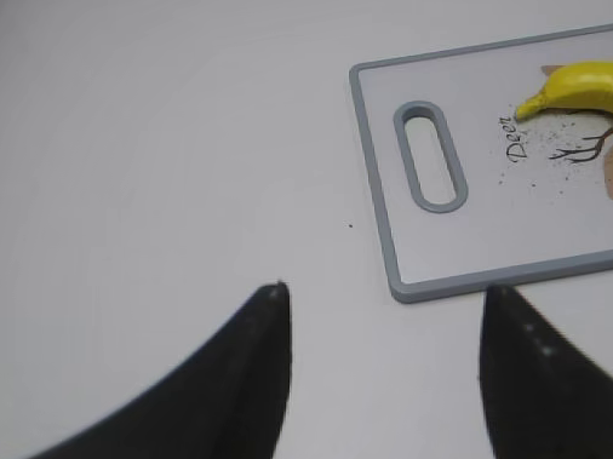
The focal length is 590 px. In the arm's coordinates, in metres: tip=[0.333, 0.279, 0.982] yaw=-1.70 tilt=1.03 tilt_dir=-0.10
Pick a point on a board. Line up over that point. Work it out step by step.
Board: pixel (561, 194)
Going straight down, the gripper lands: below the image
Gap right in the image ≈ 0.114 m
Gap up in the image ≈ 0.198 m
Image right, in the arm's axes = (cos(yaw), sin(yaw)) = (cos(-1.70), sin(-1.70)) = (-0.129, -0.992)
Image up, in the arm's axes = (-sin(yaw), cos(yaw)) = (0.992, -0.129)
Move = gap right · image right + gap up · image up = 0.114 · (-0.129, -0.992) + 0.198 · (0.992, -0.129) = (0.182, -0.139) m
New position = tip + move = (0.333, 0.279) + (0.182, -0.139) = (0.515, 0.140) m
Distance to move = √(0.182² + (-0.139)²) = 0.229 m
Already lined up (within 0.02 m)? 0.229 ≥ 0.02, so no
